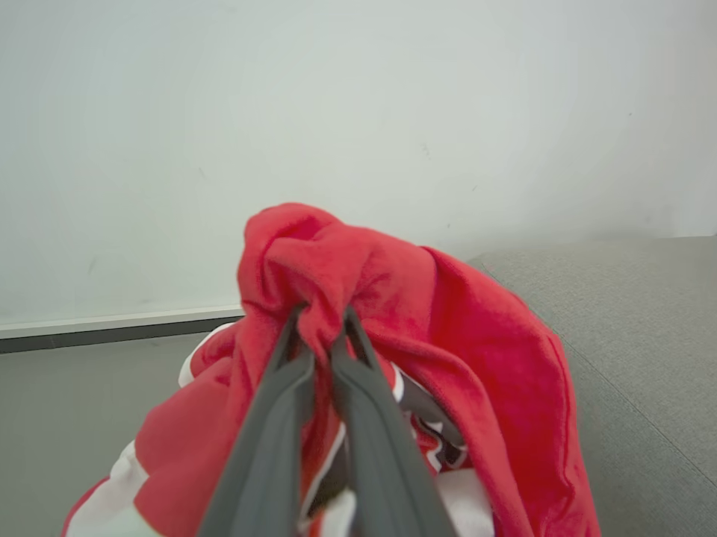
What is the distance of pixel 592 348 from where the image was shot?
0.494 metres

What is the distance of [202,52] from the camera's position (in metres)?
0.519

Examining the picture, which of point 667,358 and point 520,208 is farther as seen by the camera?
point 520,208

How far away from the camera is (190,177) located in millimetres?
605

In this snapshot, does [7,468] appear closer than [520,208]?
Yes

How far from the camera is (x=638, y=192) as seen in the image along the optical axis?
44.38 inches

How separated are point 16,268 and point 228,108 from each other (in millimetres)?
466

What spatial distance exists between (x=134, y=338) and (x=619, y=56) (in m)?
1.183

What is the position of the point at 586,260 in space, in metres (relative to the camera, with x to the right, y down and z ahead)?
(0.378, -0.012, 0.648)

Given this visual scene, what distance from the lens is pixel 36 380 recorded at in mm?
600

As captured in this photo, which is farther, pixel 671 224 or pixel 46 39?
pixel 671 224

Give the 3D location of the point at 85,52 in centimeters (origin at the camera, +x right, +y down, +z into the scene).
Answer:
(-37.2, -29.9, 45.7)

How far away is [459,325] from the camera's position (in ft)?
0.493

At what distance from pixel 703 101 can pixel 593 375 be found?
967 mm

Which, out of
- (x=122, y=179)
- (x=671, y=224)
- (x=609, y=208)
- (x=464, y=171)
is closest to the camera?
(x=122, y=179)

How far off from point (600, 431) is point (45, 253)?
0.867m

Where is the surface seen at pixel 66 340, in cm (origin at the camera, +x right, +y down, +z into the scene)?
(-59.4, 14.6, 66.3)

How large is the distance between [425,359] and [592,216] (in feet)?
3.914

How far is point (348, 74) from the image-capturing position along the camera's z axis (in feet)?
2.040

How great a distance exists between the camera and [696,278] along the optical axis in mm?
632

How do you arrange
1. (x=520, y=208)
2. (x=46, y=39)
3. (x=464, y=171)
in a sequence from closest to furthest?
(x=46, y=39)
(x=464, y=171)
(x=520, y=208)

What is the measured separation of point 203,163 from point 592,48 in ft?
2.605

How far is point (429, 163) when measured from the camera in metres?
0.788
